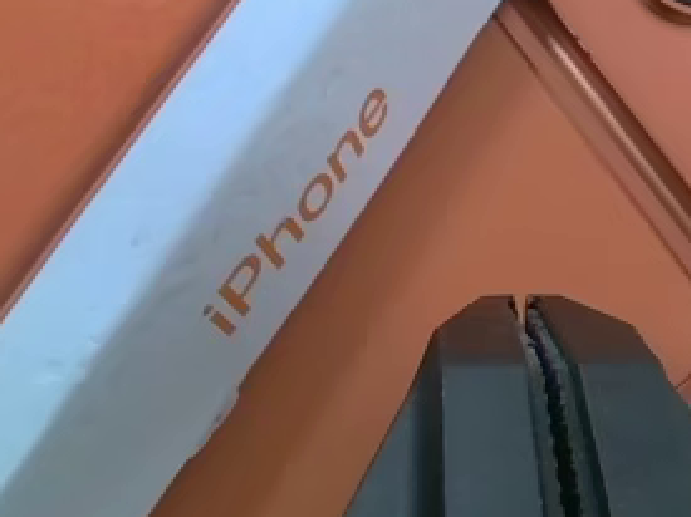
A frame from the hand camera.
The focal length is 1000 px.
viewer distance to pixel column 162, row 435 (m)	0.091
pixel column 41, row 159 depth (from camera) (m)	0.092
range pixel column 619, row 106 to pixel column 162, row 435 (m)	0.065
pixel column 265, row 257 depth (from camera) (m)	0.093
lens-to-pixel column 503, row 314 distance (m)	0.086
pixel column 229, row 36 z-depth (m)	0.088
